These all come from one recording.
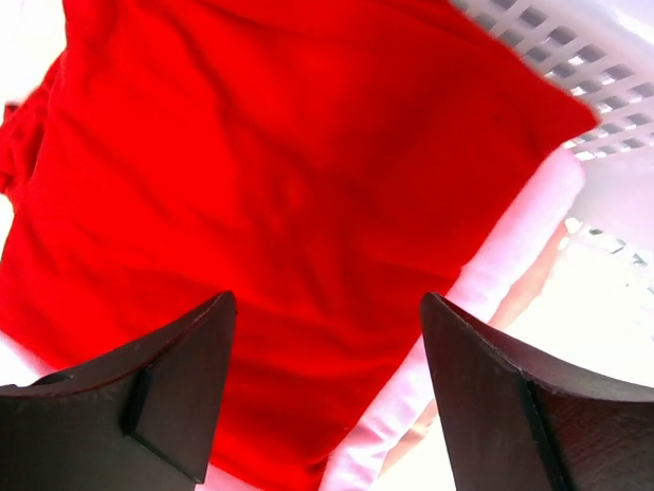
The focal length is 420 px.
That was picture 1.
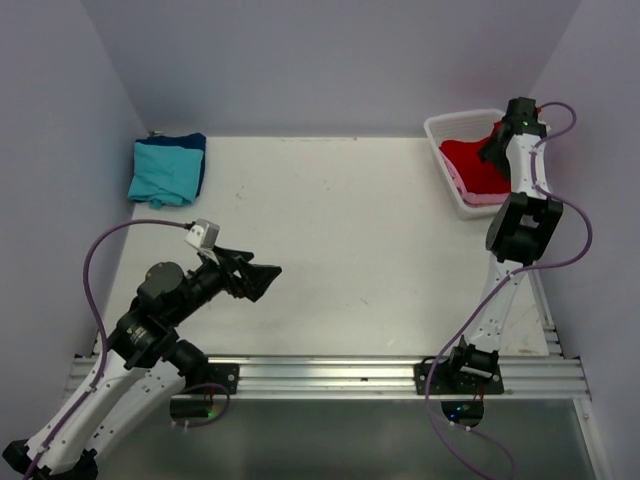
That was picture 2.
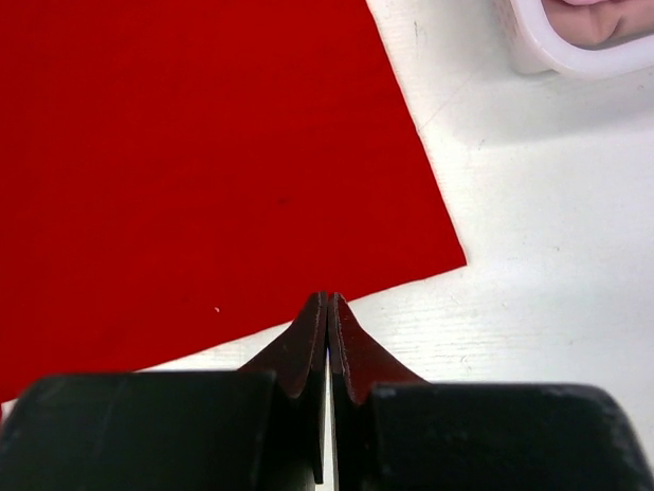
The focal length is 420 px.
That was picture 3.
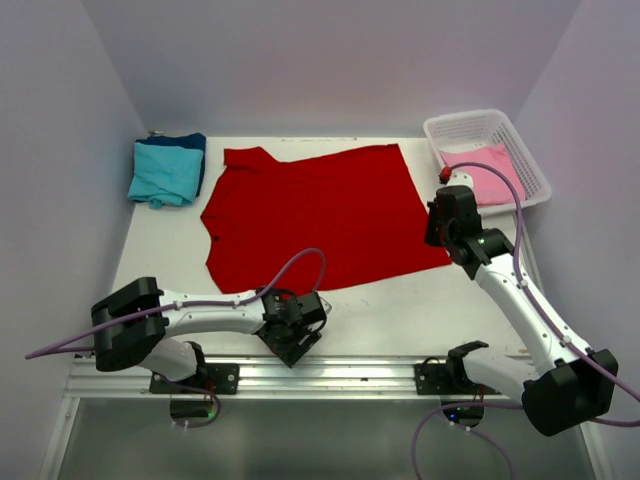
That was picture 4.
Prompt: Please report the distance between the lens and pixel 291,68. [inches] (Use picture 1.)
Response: ~6.9 in

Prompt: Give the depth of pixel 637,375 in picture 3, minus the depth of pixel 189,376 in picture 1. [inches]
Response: 8.0 in

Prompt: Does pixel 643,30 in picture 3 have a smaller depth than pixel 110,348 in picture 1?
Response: no

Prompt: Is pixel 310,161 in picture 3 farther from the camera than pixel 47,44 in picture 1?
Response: yes

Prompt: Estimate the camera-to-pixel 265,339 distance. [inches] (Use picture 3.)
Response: ~12.5 in

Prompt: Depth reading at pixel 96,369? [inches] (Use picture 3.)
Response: ~12.7 in

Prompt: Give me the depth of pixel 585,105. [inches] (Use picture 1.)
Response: ~6.0 in

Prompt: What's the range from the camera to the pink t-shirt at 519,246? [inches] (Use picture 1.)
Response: ~7.3 in

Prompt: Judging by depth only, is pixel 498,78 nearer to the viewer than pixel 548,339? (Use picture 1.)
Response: yes

